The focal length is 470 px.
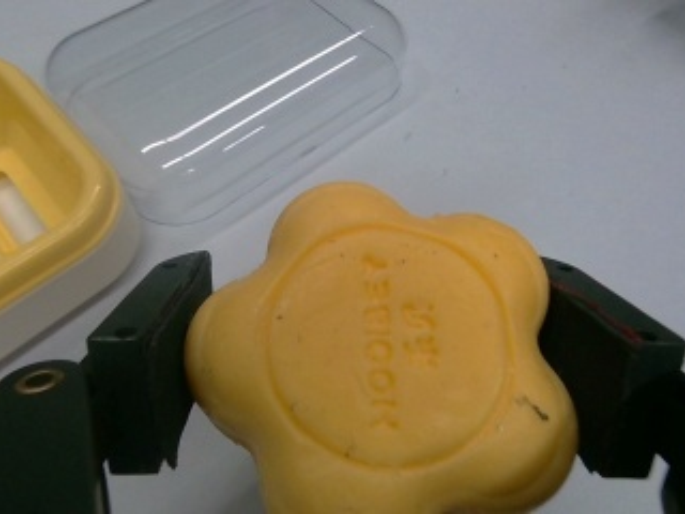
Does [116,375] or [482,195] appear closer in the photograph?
[116,375]

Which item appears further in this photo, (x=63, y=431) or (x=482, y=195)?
(x=482, y=195)

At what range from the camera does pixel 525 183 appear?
0.826ft

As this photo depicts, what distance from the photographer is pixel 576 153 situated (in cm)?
26.2

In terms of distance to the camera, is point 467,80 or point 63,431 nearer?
point 63,431

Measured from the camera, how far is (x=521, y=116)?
27.3 centimetres

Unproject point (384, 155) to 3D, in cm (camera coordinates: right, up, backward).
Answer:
(2.2, 5.6, -25.7)

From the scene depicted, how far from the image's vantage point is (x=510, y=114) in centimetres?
27.4

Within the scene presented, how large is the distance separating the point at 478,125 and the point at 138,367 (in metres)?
0.246

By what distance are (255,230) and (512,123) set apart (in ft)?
0.522

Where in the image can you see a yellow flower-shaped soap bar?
(379, 350)

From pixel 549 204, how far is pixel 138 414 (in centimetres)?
23.0

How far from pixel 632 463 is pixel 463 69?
0.854 ft

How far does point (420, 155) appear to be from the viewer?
258 mm

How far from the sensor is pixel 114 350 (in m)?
0.066

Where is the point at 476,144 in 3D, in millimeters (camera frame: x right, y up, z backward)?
(74, 62, -263)

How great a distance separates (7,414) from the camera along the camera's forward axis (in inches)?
2.23

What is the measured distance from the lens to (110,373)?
0.067 metres
